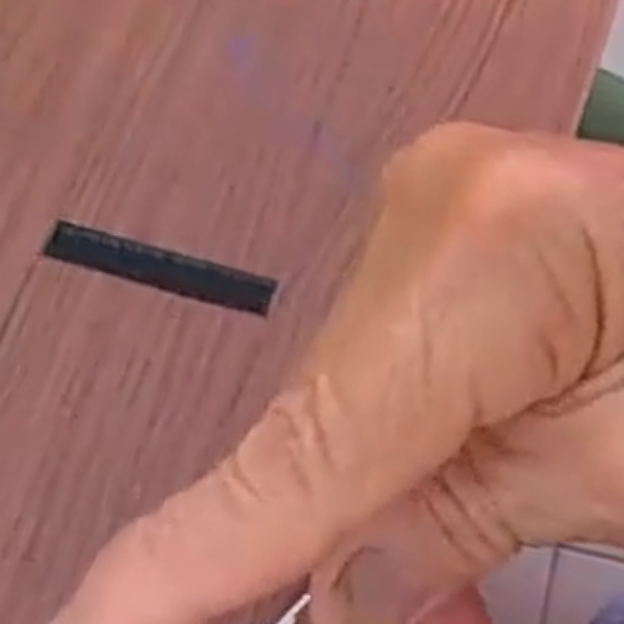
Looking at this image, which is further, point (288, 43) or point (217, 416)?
point (288, 43)

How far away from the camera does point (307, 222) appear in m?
0.304

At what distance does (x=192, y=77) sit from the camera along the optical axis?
0.320 metres

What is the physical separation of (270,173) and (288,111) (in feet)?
0.061

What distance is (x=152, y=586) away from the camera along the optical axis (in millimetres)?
168

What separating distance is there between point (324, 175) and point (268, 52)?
0.132ft

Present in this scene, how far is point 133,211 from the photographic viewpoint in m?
0.306

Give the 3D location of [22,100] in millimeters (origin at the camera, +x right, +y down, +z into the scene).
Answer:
(-72, -53, 317)

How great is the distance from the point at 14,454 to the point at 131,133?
8.3 cm

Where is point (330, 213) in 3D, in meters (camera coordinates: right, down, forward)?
(0.004, -0.024, 0.304)

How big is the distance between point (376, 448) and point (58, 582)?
13.4cm

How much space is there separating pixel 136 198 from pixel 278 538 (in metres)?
0.158

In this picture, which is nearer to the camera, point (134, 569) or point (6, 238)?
point (134, 569)

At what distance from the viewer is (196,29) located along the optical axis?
0.326 m

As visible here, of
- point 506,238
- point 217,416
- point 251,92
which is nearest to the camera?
point 506,238

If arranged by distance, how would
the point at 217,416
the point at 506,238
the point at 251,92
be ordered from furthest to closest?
the point at 251,92, the point at 217,416, the point at 506,238

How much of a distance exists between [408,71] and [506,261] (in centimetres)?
17.6

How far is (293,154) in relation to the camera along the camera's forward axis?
12.28 inches

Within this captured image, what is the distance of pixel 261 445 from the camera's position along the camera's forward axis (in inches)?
6.64

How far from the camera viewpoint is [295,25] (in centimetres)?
32.9

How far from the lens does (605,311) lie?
16.2 cm

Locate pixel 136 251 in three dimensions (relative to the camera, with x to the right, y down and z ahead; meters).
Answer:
(-0.042, -0.014, 0.304)

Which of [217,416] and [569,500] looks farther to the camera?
[217,416]
